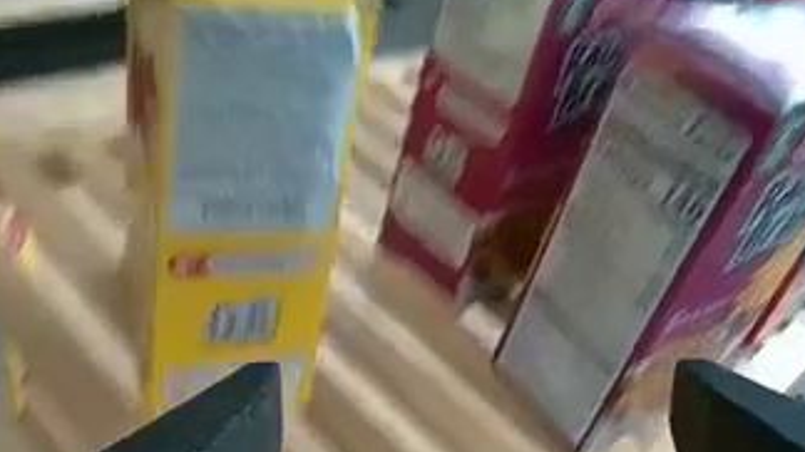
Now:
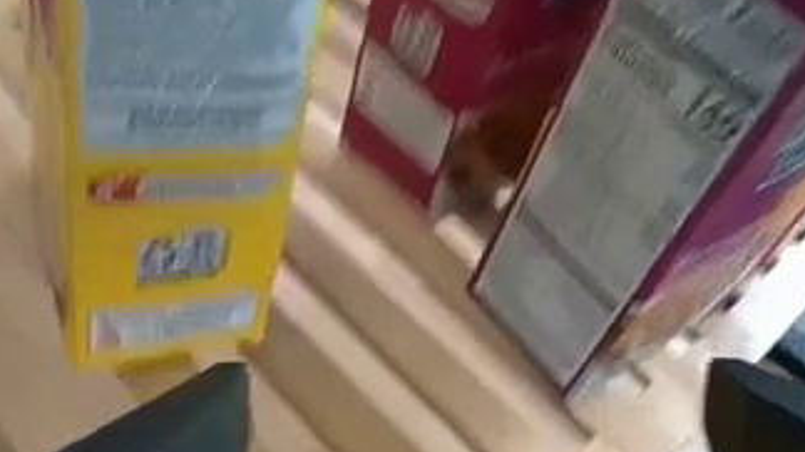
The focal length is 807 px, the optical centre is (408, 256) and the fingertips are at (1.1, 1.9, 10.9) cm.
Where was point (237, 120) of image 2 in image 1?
[287, 208]
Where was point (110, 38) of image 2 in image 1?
[193, 143]
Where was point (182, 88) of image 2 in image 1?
[245, 182]
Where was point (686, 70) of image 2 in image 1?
[661, 170]
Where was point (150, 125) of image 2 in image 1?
[219, 212]
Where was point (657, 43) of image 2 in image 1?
[637, 150]
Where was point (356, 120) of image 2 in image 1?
[392, 226]
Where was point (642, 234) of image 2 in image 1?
[634, 305]
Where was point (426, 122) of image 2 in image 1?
[454, 223]
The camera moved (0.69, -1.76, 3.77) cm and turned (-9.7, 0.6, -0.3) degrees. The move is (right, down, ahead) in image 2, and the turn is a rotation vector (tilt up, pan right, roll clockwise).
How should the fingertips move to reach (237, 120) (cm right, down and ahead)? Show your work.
Same point in image 1: (287, 208)
Lens distortion: small
Corrected for the turn = (287, 208) rotated by (9.7, -0.6, 0.3) degrees = (276, 67)
Shift in y = 67 - 120 = -53 px
Pixels from centre = 67 - 256 = -189 px
Depth = (focal length · move down - pixels from centre · move ahead) / shift = (807 · (-1.76) - (-189) · 3.77) / (-53) = (-1420.32 - (-712.53)) / (-53) = -707.79 / (-53) = 13.4 cm
Right of the camera = (x - centre x) · depth / focal length = (237 - 408) · 13.4 / 807 = -2.8 cm
Down from the camera = (y - centre y) · depth / focal length = (120 - 256) · 13.4 / 807 = -2.3 cm
From the fingertips = (right, down, depth) - fingertips = (-2.8, -2.3, 13.4) - (1.1, 1.9, 10.9) = (-3.9, -4.2, 2.5) cm
Would the fingertips close on that exact spot? no
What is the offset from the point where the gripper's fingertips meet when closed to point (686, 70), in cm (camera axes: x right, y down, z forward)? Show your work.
Same point in image 1: (661, 170)
Lens distortion: small
Corrected for the turn = (661, 170) rotated by (9.7, -0.6, 0.3) degrees = (661, 30)
Shift in y = 30 - 70 = -40 px
Pixels from centre = 30 - 256 = -226 px
Depth = (focal length · move down - pixels from centre · move ahead) / shift = (807 · (-1.76) - (-226) · 3.77) / (-40) = (-1420.32 - (-852.02)) / (-40) = -568.3 / (-40) = 14.2 cm
Right of the camera = (x - centre x) · depth / focal length = (686 - 408) · 14.2 / 807 = 4.9 cm
Down from the camera = (y - centre y) · depth / focal length = (70 - 256) · 14.2 / 807 = -3.3 cm
From the fingertips = (right, down, depth) - fingertips = (4.9, -3.3, 14.2) - (1.1, 1.9, 10.9) = (3.8, -5.2, 3.3) cm
Would the fingertips close on that exact spot? no
